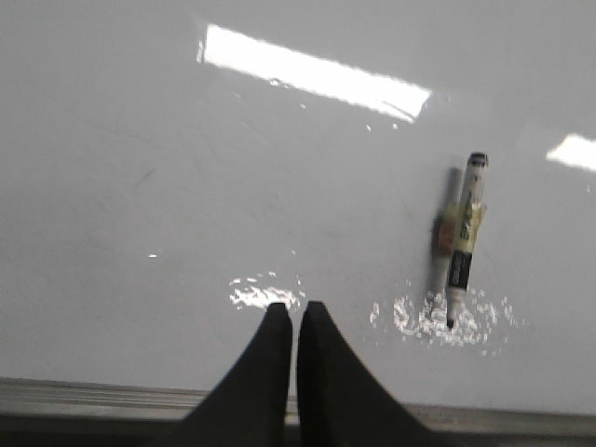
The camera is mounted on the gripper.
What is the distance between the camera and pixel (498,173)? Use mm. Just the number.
362

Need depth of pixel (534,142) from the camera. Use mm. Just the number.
376

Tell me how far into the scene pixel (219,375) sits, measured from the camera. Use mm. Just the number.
279

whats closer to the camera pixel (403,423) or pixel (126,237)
pixel (403,423)

